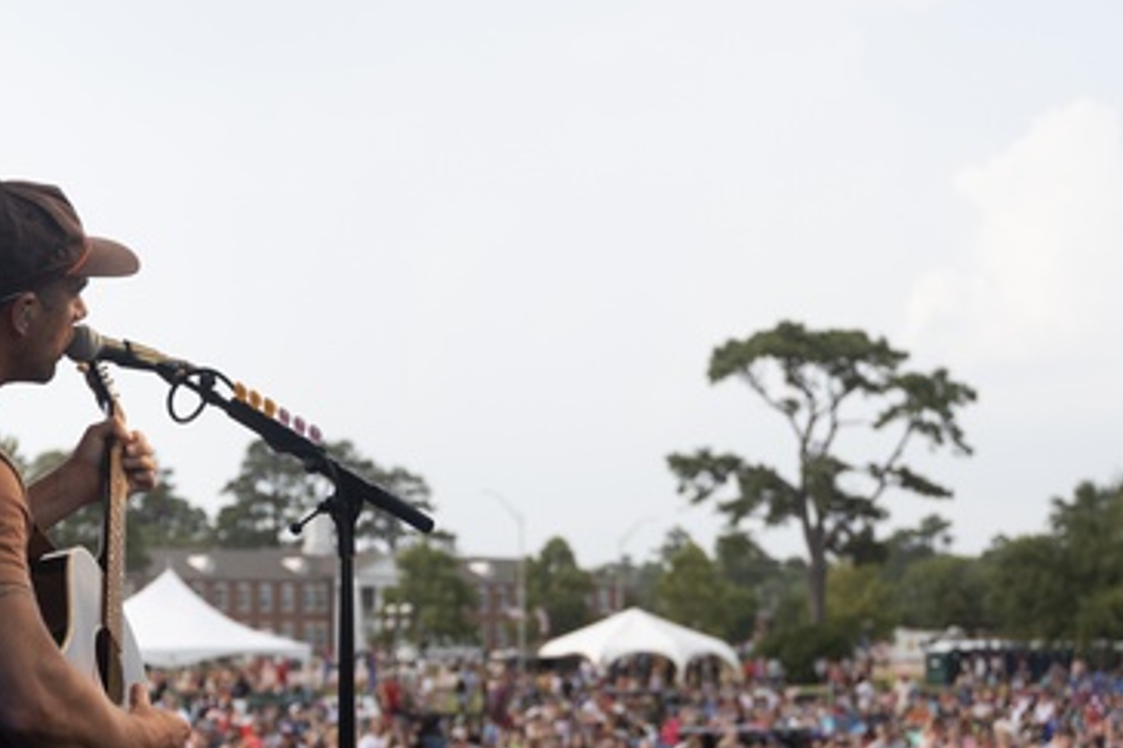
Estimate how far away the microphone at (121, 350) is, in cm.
374.2
